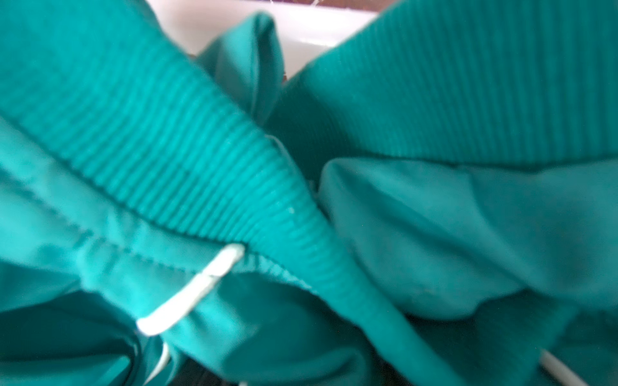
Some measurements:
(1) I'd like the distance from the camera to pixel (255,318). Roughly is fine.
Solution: approx. 0.06 m
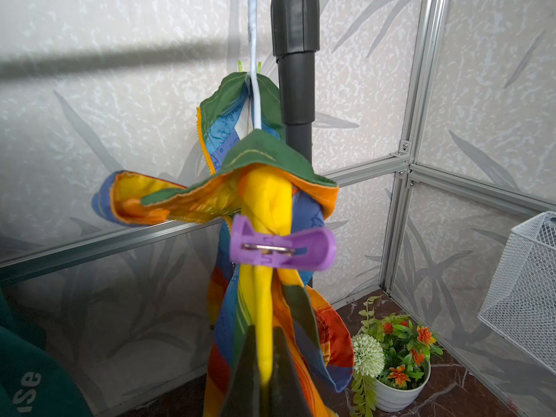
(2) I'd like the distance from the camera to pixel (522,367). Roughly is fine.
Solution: approx. 0.49 m
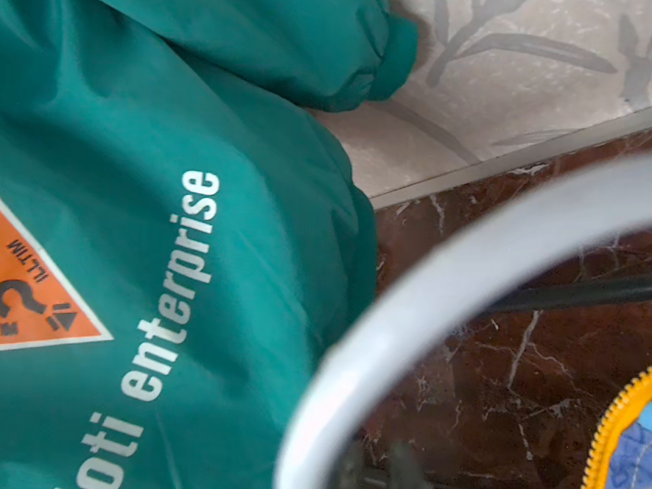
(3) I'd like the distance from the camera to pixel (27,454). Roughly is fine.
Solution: approx. 0.24 m
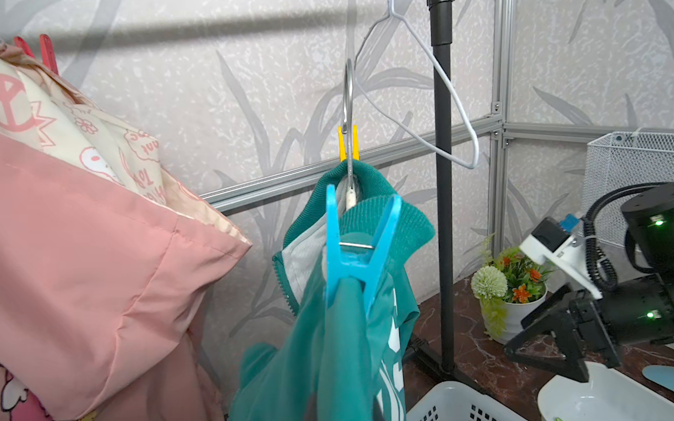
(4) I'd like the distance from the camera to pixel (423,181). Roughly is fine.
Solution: approx. 0.80 m
